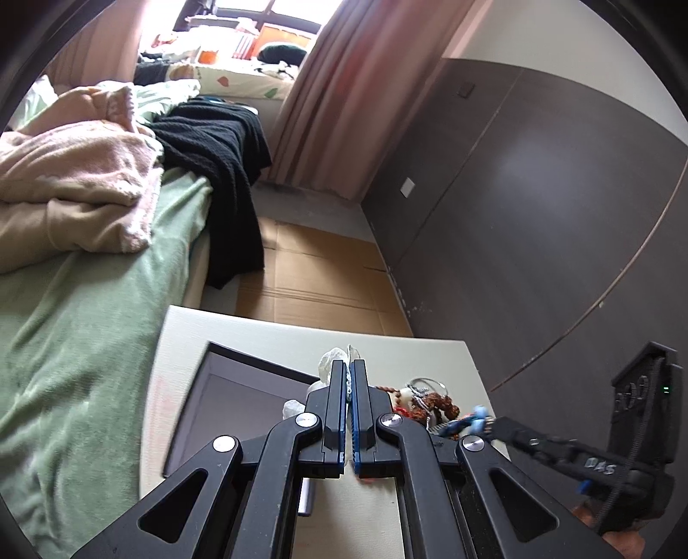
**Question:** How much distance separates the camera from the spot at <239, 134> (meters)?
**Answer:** 0.694 m

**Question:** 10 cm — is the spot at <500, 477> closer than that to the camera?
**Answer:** Yes

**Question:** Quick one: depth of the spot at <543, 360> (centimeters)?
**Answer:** 53.3 cm

